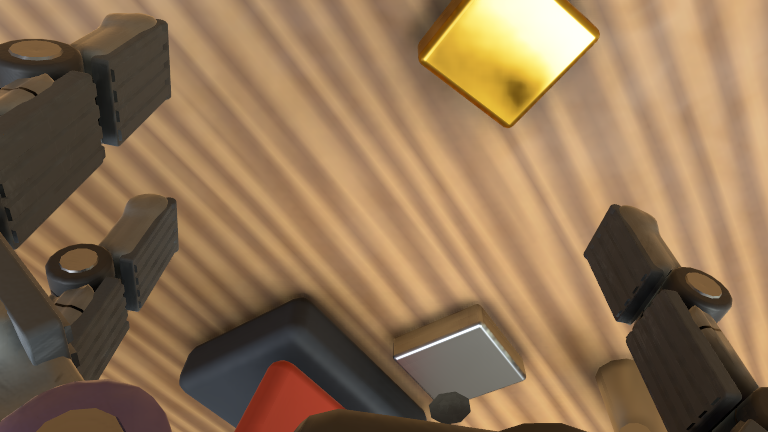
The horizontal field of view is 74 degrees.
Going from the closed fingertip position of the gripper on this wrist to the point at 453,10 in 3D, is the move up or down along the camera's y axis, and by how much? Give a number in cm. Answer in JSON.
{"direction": "up", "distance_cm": 6.2}

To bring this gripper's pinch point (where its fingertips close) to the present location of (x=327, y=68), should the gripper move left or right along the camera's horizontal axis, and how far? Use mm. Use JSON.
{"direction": "left", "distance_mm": 25}

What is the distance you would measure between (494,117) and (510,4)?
0.040m

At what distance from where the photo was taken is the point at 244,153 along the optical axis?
0.742ft

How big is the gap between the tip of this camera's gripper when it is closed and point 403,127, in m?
0.069

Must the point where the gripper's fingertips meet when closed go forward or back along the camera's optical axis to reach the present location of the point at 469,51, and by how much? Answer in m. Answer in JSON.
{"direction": "forward", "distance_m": 0.024}

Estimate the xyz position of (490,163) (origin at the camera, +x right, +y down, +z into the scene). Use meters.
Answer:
(0.047, -0.023, 0.225)

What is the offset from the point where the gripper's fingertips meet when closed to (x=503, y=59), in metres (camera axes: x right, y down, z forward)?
(0.039, -0.047, 0.026)

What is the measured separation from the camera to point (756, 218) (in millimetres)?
237

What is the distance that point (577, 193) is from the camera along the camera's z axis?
0.232 metres

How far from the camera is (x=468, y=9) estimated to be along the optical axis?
0.558 ft

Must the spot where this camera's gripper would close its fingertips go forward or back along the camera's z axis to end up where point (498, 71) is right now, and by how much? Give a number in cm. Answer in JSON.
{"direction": "forward", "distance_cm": 2.8}

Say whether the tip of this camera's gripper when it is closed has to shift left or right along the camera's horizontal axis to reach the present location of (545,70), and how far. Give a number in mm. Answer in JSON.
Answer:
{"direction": "right", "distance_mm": 54}

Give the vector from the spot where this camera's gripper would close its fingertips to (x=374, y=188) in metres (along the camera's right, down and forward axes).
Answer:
(-0.007, -0.005, 0.081)

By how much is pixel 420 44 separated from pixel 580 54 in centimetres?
5.6

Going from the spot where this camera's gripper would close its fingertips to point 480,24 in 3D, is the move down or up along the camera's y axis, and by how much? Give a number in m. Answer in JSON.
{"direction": "up", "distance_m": 0.057}

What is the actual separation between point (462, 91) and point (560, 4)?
4.2cm

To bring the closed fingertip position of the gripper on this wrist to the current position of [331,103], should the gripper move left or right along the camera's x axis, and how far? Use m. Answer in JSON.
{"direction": "left", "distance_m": 0.024}

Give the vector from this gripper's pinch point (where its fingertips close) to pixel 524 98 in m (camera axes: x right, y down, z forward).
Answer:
(0.049, -0.035, 0.034)

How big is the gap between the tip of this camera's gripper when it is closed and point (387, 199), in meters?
0.084
